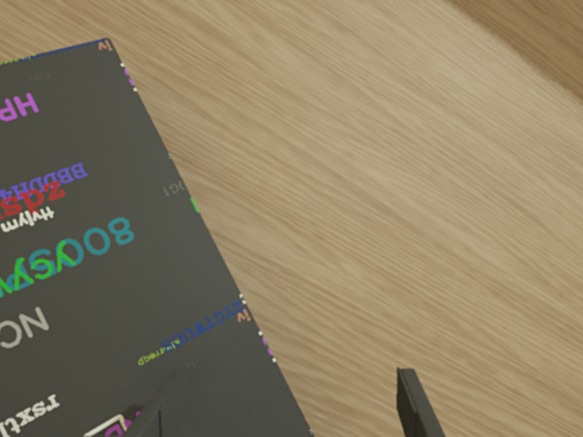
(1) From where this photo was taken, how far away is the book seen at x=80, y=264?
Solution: Estimated at 15.6 centimetres.
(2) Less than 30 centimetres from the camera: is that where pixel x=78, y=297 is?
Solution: yes
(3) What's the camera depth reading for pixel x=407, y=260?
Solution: Looks like 22.7 centimetres.
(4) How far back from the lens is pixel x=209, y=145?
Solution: It's about 21.2 centimetres away.
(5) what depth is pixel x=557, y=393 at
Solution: Depth: 23.3 centimetres.
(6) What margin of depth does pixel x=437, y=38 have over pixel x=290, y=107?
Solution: Roughly 4.0 centimetres farther from the camera.
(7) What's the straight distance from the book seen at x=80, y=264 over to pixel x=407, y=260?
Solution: Roughly 15.0 centimetres.
